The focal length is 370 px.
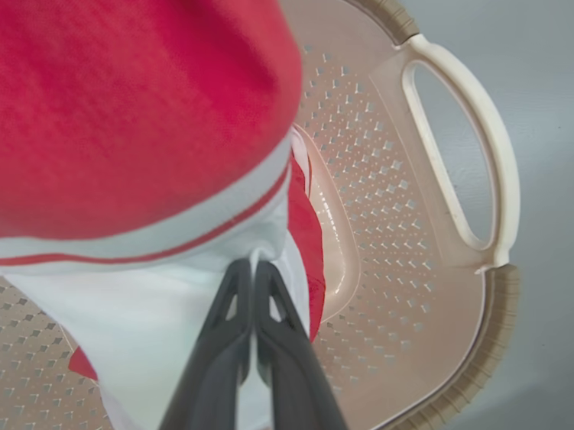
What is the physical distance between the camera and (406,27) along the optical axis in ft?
0.569

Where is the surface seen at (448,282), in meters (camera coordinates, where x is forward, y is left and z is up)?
(0.203, -0.086, -0.036)

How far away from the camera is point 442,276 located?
20.7cm

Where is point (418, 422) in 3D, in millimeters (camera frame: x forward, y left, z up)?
(164, -59, -93)

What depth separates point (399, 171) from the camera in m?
0.219

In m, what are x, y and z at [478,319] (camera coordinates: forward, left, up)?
(0.182, -0.092, -0.050)

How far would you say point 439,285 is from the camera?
208 mm

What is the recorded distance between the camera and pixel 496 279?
17.9 cm

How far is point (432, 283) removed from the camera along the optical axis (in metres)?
0.212

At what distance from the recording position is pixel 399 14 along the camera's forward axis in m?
0.172

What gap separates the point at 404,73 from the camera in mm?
186

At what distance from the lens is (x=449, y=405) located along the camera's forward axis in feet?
0.544
